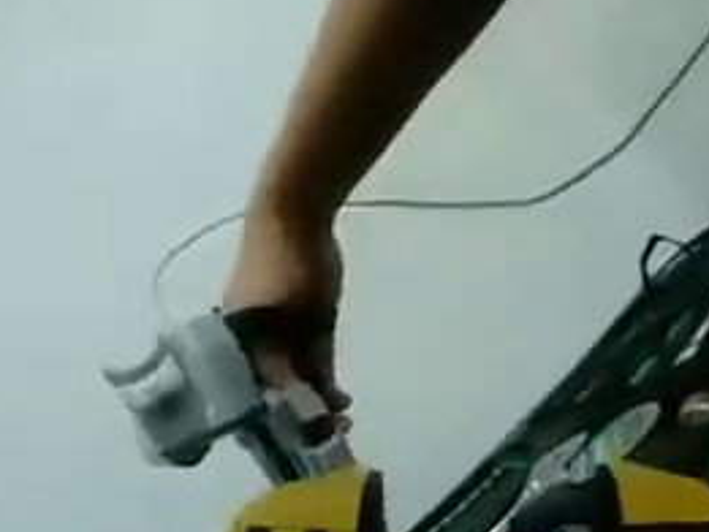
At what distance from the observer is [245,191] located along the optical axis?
0.722 m

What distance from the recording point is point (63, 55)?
76.2 centimetres

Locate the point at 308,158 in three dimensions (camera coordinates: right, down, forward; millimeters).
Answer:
(-27, -61, 325)

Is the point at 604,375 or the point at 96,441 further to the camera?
the point at 96,441

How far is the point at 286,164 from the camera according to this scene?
33.1 centimetres

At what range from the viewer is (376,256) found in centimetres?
70.8

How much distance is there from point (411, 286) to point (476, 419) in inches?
7.05

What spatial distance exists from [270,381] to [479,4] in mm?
229

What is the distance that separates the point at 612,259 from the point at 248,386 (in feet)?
2.048

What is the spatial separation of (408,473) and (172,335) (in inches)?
16.02

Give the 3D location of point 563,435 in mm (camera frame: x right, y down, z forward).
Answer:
(123, 106, 323)

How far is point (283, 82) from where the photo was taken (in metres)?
0.796

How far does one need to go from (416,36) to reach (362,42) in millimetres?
29

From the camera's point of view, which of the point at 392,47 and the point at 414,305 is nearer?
the point at 392,47

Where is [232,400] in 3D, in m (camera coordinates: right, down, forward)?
(-0.064, 0.068, 0.284)

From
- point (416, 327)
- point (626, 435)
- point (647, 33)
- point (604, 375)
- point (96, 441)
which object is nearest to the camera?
point (626, 435)

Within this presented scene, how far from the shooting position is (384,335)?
0.672 m

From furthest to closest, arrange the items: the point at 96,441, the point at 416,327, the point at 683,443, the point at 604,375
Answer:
the point at 416,327
the point at 96,441
the point at 604,375
the point at 683,443

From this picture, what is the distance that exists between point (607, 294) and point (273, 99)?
0.539 metres

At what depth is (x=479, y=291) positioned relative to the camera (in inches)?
27.87

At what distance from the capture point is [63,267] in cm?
64.8

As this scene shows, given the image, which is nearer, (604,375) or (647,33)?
(604,375)

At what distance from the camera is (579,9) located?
930 millimetres
